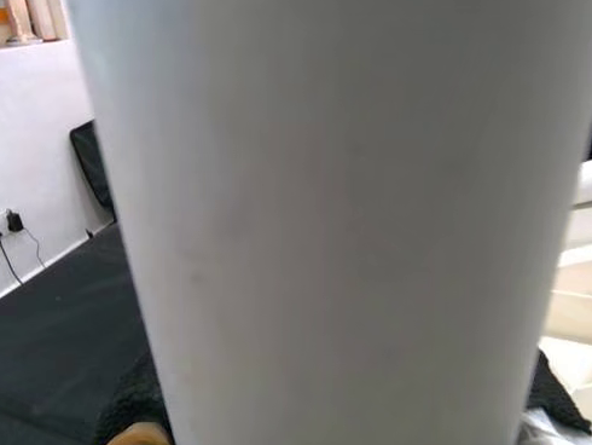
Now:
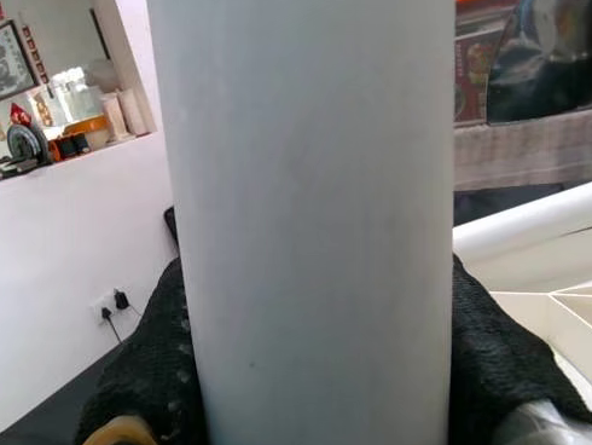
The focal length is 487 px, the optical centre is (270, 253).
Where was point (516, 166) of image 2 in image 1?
hidden
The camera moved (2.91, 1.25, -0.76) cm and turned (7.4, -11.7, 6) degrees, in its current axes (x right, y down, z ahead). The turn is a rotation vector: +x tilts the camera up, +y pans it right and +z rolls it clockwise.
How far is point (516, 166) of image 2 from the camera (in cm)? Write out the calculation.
Same point in image 1: hidden, so can't triangulate
Depth by eye ≈ 93.6 cm
